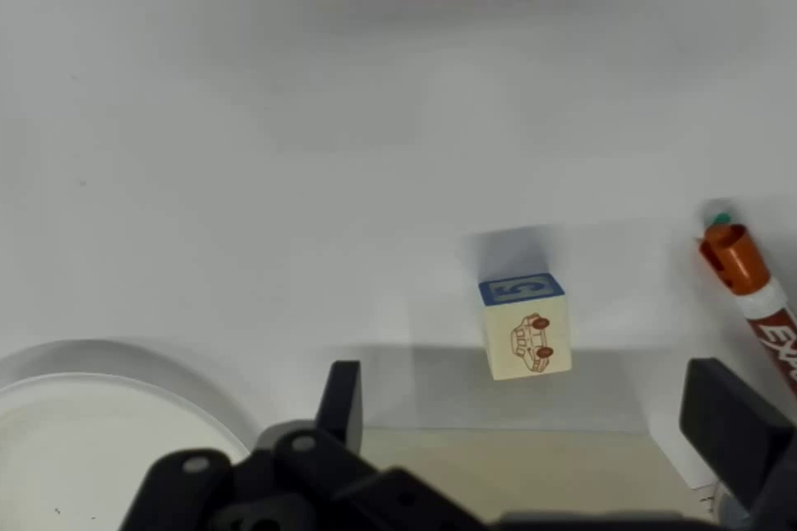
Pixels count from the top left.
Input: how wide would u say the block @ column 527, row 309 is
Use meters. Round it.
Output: 0.03m
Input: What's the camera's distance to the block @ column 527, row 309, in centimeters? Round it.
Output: 22cm
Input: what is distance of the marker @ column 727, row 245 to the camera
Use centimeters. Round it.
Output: 23cm
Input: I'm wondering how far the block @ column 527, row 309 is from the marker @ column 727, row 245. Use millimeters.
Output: 81mm
